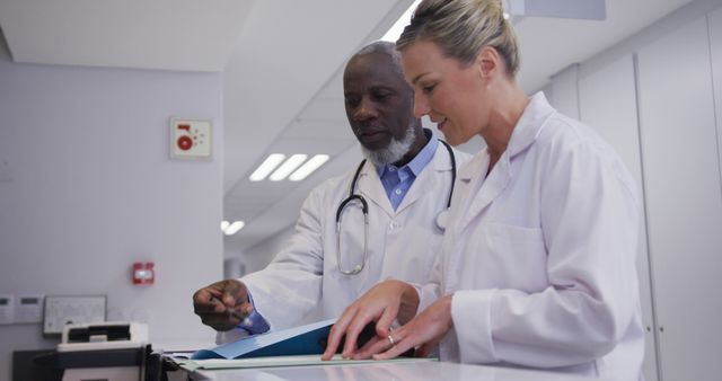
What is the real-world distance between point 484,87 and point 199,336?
2.66 meters

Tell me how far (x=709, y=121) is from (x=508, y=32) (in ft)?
8.54

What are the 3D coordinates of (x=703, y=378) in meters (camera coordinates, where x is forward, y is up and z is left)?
(3.47, -0.85, -1.54)

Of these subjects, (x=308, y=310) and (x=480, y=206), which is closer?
(x=480, y=206)

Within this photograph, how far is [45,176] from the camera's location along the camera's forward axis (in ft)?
11.7

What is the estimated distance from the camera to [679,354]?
11.9 ft

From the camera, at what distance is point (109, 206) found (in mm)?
3602

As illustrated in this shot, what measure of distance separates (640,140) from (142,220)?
2.52m

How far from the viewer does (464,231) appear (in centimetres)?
123

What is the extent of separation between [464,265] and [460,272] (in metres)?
0.02

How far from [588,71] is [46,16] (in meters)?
2.85

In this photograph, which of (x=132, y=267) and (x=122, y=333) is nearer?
(x=122, y=333)

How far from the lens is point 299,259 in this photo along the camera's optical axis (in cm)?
176

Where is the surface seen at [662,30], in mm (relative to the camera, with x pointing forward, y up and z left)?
(3773, 782, -1479)

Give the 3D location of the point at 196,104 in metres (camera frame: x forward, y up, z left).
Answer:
(3.74, 0.42, 0.80)

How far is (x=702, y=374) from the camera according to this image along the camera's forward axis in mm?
3482

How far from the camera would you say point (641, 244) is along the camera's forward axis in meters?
3.92

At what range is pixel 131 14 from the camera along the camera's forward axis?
3.01 m

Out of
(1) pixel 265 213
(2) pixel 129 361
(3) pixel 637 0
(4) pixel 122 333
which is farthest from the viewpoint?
(1) pixel 265 213

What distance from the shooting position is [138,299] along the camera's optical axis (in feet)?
11.8

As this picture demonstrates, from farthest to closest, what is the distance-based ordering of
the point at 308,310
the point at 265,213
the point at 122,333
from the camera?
the point at 265,213 > the point at 122,333 > the point at 308,310

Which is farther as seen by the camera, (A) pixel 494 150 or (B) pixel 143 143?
(B) pixel 143 143

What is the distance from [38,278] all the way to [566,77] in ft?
10.0
